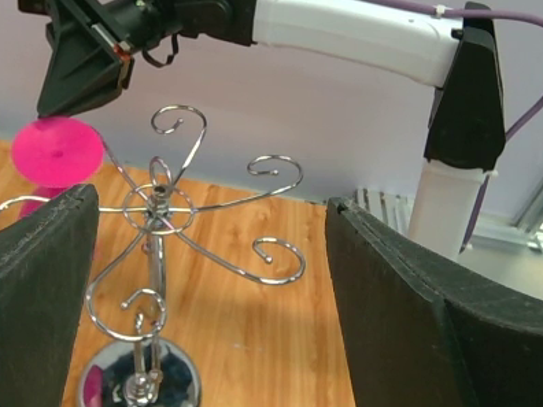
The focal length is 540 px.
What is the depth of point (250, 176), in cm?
98.2
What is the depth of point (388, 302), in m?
0.094
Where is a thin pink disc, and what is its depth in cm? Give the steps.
Position in the image: (56, 150)
Opposite edges: (11, 152), (103, 152)
Apparent size = 103 - 11 = 92 px
Real size ≈ 7.7 cm
Distance = focal length × real size / apparent size = 540 × 7.7 / 92 = 45.2 cm
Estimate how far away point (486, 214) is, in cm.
93.0
